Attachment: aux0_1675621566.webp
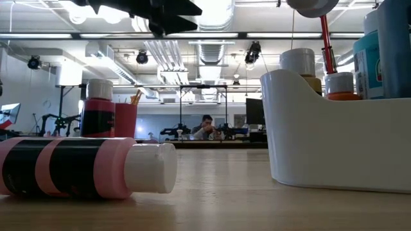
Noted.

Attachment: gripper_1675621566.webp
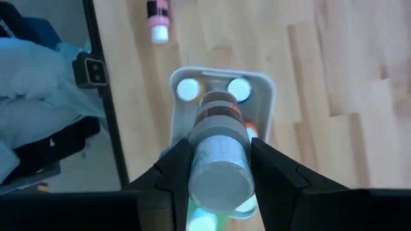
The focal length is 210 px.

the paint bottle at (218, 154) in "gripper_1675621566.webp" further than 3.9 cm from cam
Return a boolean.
true
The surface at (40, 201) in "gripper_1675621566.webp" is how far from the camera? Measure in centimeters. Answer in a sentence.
The image puts the surface at (40, 201) in "gripper_1675621566.webp" at a depth of 3.4 cm.
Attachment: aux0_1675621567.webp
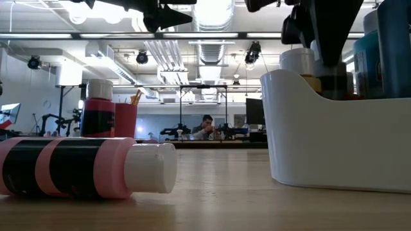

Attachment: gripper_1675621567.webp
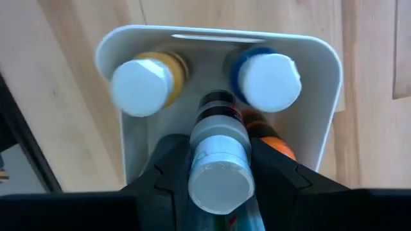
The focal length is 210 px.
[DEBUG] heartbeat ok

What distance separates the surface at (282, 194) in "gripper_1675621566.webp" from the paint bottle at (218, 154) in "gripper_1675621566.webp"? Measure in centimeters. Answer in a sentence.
The straight-line distance between the surface at (282, 194) in "gripper_1675621566.webp" and the paint bottle at (218, 154) in "gripper_1675621566.webp" is 2.8 cm.
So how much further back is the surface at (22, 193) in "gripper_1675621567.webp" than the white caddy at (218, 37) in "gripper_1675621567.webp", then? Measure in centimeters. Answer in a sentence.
The camera's distance to the surface at (22, 193) in "gripper_1675621567.webp" is greater than its distance to the white caddy at (218, 37) in "gripper_1675621567.webp" by 12.4 cm.
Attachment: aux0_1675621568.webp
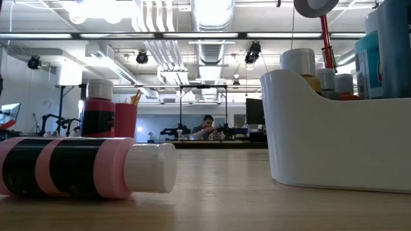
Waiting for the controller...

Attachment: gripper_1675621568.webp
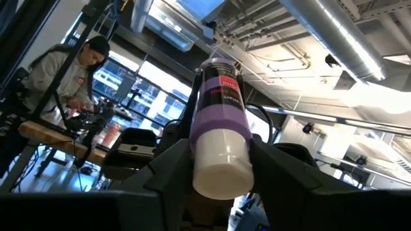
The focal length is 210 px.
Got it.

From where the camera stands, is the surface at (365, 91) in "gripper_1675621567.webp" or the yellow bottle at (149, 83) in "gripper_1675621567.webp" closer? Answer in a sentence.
Of the surface at (365, 91) in "gripper_1675621567.webp" and the yellow bottle at (149, 83) in "gripper_1675621567.webp", the shallower in depth is the yellow bottle at (149, 83) in "gripper_1675621567.webp".
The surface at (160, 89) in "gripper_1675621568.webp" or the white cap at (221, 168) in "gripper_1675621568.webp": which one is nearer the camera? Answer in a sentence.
Of the surface at (160, 89) in "gripper_1675621568.webp" and the white cap at (221, 168) in "gripper_1675621568.webp", the one in front from the camera's view is the white cap at (221, 168) in "gripper_1675621568.webp".
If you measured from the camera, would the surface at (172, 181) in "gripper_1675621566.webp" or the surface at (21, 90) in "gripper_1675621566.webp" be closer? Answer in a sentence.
Of the surface at (21, 90) in "gripper_1675621566.webp" and the surface at (172, 181) in "gripper_1675621566.webp", the one nearer the lens is the surface at (172, 181) in "gripper_1675621566.webp".
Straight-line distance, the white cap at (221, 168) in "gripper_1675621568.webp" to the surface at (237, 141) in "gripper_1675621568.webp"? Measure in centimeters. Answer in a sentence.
The actual distance between the white cap at (221, 168) in "gripper_1675621568.webp" and the surface at (237, 141) in "gripper_1675621568.webp" is close to 1.6 cm.
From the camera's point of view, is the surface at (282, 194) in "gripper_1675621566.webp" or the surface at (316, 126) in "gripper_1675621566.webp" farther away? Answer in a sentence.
Between the surface at (316, 126) in "gripper_1675621566.webp" and the surface at (282, 194) in "gripper_1675621566.webp", the more distant from the lens is the surface at (316, 126) in "gripper_1675621566.webp".
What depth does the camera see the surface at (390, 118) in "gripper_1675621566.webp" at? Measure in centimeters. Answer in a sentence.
The distance between the lens and the surface at (390, 118) in "gripper_1675621566.webp" is 31.5 cm.
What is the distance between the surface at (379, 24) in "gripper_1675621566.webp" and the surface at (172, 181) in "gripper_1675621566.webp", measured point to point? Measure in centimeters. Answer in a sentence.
Between the surface at (379, 24) in "gripper_1675621566.webp" and the surface at (172, 181) in "gripper_1675621566.webp", the distance is 39.5 cm.
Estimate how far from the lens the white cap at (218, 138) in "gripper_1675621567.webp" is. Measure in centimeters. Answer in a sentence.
The estimated depth of the white cap at (218, 138) in "gripper_1675621567.webp" from the camera is 9.5 cm.
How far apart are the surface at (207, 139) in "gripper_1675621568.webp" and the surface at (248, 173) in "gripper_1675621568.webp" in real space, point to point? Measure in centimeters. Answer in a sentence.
Measured point to point, the surface at (207, 139) in "gripper_1675621568.webp" and the surface at (248, 173) in "gripper_1675621568.webp" are 2.4 cm apart.
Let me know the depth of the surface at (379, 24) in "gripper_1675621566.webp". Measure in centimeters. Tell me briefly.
The depth of the surface at (379, 24) in "gripper_1675621566.webp" is 30.8 cm.
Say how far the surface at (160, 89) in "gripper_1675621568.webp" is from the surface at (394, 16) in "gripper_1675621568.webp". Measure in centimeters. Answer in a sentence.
A straight line from the surface at (160, 89) in "gripper_1675621568.webp" to the surface at (394, 16) in "gripper_1675621568.webp" would be 345.3 cm long.
